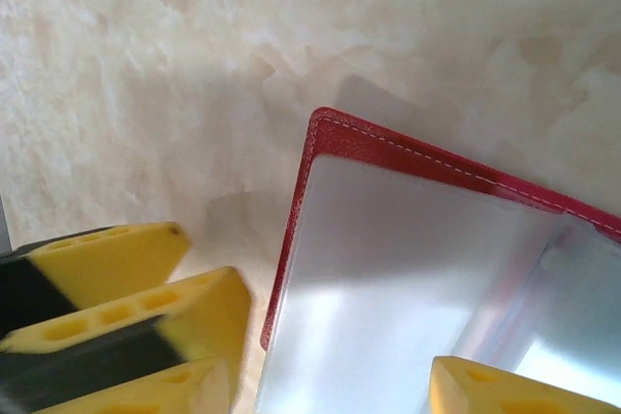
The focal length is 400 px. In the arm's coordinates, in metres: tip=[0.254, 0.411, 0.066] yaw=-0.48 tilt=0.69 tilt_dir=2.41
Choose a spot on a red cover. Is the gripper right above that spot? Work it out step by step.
Red cover: pixel (337, 133)
Going straight down, the gripper lands at: (430, 292)
Gap right in the picture ≈ -0.031 m
Gap up in the picture ≈ 0.051 m
Picture right, in the arm's axes = (cos(yaw), sin(yaw)) = (cos(-0.48), sin(-0.48)) = (0.887, -0.462)
Picture up, in the arm's axes = (-sin(yaw), cos(yaw)) = (0.462, 0.887)
Move = gap right × picture right + gap up × picture up = -0.031 × (0.887, -0.462) + 0.051 × (0.462, 0.887) = (-0.004, 0.060) m
Target = tip + move = (0.254, 0.411) + (-0.004, 0.060) = (0.250, 0.471) m
Distance to move = √((-0.004)² + 0.060²) = 0.060 m
Lined up (within 0.02 m)? 0.060 ≥ 0.02, so no
